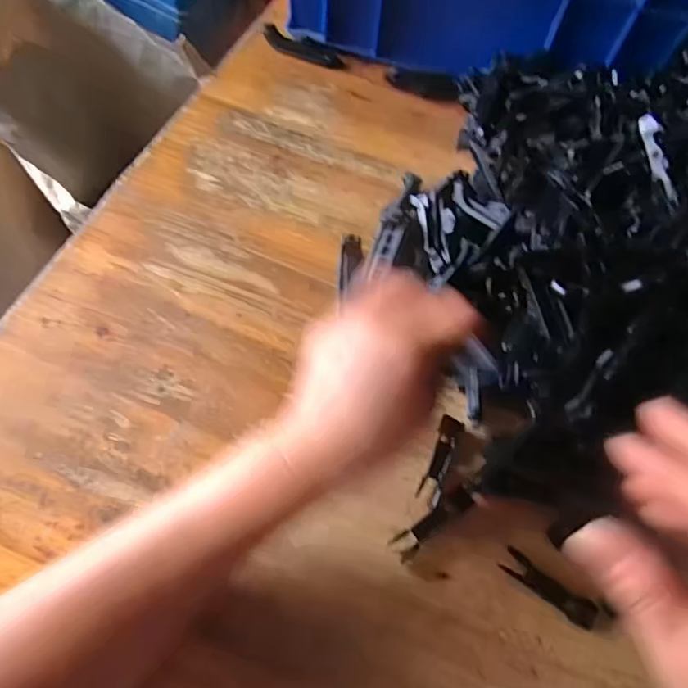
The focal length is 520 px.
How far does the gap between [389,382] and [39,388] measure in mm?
235

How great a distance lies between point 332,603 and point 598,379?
202mm

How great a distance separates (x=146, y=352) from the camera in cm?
34.9

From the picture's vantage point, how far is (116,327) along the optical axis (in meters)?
0.36

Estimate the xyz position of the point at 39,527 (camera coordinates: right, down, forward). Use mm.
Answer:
(-173, 104, 298)

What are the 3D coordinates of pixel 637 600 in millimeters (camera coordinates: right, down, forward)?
(109, 95, 195)

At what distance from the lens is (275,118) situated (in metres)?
0.46

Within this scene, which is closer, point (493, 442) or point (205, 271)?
point (493, 442)

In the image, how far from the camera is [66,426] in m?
0.32

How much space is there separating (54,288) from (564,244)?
0.34 m

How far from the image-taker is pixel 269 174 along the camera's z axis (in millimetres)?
426

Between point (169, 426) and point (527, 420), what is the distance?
0.733ft

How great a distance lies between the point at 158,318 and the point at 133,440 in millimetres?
86

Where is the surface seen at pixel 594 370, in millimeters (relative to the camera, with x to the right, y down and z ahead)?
(151, 16, 316)

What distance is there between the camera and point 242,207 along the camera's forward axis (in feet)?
1.34

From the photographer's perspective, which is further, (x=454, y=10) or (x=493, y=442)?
(x=454, y=10)

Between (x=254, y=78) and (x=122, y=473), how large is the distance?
0.36 meters

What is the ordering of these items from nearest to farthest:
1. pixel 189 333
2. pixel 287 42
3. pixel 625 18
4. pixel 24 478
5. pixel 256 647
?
pixel 256 647 → pixel 24 478 → pixel 189 333 → pixel 625 18 → pixel 287 42

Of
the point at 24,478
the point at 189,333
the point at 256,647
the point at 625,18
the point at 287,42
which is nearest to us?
the point at 256,647

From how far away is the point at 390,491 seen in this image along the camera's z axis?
1.030 feet

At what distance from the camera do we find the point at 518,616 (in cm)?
28.8

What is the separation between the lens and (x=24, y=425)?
323mm
